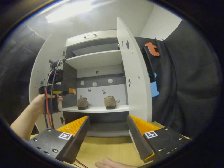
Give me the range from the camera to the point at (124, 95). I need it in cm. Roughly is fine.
about 70 cm
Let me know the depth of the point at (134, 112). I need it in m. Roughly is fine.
about 0.30 m
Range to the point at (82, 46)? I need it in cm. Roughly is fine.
about 59 cm
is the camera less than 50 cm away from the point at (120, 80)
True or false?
false
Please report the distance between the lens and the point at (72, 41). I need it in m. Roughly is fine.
about 0.54 m
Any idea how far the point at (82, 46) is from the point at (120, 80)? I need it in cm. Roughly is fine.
about 53 cm
